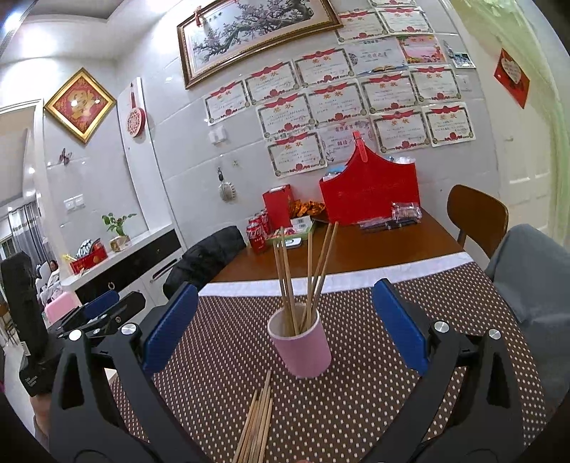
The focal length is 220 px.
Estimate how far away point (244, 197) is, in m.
1.210
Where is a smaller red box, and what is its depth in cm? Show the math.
Pixel: (278, 205)
Opposite edges: (266, 211), (290, 205)
Size in pixels = √((290 - 266)² + (211 - 205)²) = 25 px
True size ≈ 11.5 cm
Distance from the camera = focal length × true size / size in pixels = 220 × 11.5 / 25 = 101.2 cm
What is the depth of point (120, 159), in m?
1.305
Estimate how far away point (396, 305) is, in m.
0.082
